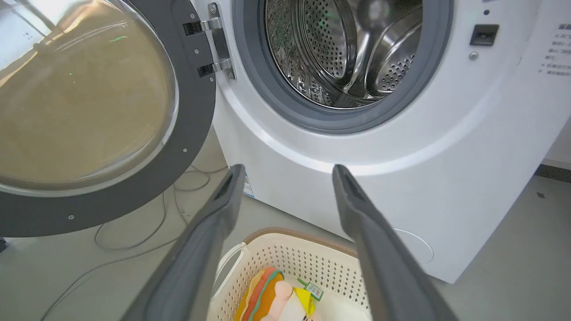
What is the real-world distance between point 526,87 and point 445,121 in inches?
3.46

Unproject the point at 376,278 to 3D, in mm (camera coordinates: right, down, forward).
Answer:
(26, 35, 62)

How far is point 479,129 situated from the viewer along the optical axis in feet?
0.85

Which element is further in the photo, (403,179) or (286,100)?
(286,100)

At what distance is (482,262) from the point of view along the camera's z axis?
0.48m

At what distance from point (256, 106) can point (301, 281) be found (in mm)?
380

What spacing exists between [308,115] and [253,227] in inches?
14.87

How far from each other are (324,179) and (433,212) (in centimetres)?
20.0

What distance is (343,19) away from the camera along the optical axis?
621mm

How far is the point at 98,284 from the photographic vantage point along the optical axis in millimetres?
548

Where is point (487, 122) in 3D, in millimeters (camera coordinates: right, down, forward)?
(241, -41, 252)

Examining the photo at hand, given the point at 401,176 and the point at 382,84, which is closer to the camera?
the point at 401,176

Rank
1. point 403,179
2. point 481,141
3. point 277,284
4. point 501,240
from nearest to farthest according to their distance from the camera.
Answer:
point 481,141, point 403,179, point 277,284, point 501,240

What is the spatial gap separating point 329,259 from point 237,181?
1.282 ft

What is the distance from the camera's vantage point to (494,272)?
458 mm

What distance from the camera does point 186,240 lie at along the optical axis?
0.227ft

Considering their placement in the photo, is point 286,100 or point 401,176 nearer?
point 401,176

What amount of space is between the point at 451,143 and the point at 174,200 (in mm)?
814

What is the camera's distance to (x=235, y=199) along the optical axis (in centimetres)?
9.0

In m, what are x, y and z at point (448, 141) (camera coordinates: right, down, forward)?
(0.223, -0.022, 0.293)

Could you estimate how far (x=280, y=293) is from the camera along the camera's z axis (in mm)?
408

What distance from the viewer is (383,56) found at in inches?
24.08

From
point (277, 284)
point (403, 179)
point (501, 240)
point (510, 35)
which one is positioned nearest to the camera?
point (510, 35)
